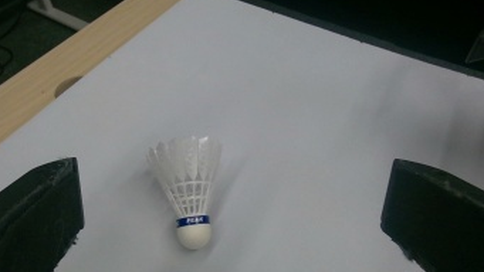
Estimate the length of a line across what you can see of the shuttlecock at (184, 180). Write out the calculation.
True size ≈ 8.2 cm
Endpoints: (184, 138), (184, 247)
Size in the image = 247 - 138 = 109 px
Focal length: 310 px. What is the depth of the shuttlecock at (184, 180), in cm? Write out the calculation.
Distance from the camera = focal length * true size / size in the image = 310 * 8.2 / 109 = 23.3 cm
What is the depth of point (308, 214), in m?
0.263
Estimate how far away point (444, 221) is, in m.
0.070
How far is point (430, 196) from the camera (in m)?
0.073
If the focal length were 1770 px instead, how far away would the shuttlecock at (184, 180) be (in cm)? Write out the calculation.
Distance from the camera = focal length * true size / size in the image = 1770 * 8.2 / 109 = 133.2 cm
